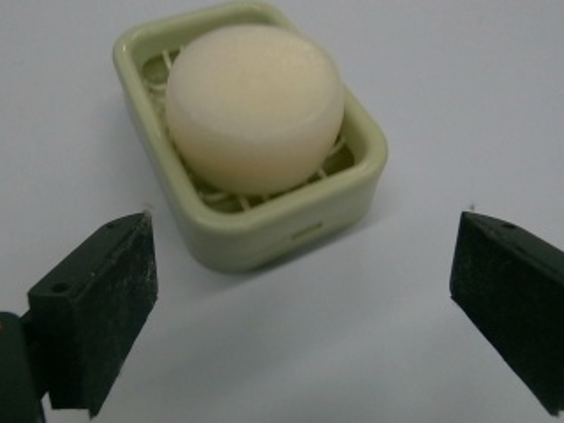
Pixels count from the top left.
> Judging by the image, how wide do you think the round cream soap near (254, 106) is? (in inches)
It's about 2.6 in across.
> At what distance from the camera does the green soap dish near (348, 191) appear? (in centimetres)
It's roughly 14.0 cm from the lens.
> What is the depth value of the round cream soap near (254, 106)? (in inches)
Around 5.3 in.
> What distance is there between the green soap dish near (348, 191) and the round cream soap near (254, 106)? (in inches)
approx 1.8 in
